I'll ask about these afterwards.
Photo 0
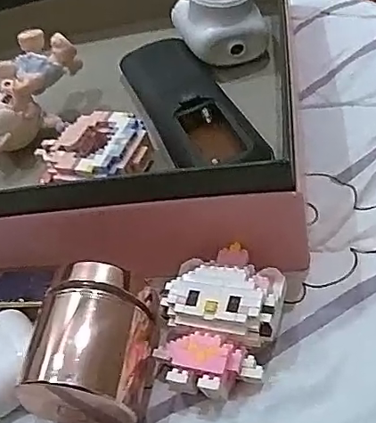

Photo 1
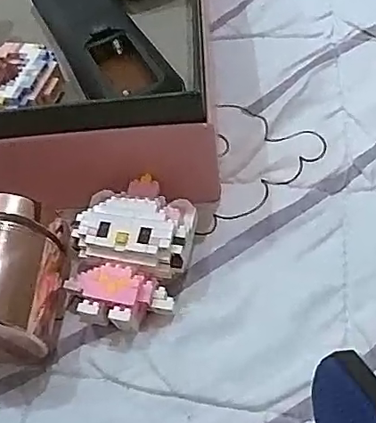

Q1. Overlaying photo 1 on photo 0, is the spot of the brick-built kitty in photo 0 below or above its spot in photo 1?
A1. below

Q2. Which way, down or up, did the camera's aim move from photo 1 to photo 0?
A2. up

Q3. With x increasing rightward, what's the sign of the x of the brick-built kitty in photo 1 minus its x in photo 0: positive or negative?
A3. negative

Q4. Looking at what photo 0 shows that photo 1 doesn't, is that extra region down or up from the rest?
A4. up

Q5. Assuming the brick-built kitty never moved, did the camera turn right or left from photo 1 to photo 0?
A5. left

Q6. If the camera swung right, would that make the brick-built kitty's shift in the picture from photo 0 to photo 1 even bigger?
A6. yes

